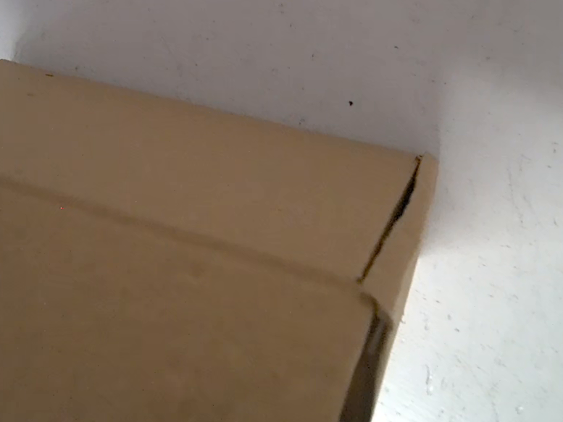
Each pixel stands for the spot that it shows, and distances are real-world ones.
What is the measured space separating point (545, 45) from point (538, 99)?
0.025 m

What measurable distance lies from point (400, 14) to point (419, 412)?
19.3 cm

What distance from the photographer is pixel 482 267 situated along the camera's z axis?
9.38 inches

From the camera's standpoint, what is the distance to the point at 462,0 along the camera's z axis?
0.767 feet

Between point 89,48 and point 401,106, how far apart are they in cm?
19.9

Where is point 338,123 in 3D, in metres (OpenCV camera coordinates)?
(0.032, -0.045, 0.260)

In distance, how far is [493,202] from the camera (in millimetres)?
235

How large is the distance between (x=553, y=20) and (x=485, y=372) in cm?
16.5

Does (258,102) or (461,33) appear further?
(258,102)

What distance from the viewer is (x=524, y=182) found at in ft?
0.751

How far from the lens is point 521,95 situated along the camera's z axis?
0.227 m

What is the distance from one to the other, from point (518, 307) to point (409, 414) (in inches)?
2.98

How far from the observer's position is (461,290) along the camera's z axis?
0.242m

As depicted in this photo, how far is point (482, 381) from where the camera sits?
0.793 feet

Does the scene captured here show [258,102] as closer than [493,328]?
No

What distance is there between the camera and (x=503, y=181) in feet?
0.762

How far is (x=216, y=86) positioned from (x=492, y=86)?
0.152 meters

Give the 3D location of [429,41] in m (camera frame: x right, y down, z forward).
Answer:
(0.077, -0.082, 0.241)

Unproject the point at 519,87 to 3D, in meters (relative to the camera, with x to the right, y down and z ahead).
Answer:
(0.118, -0.057, 0.227)

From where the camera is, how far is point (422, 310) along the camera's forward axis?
25.0 cm
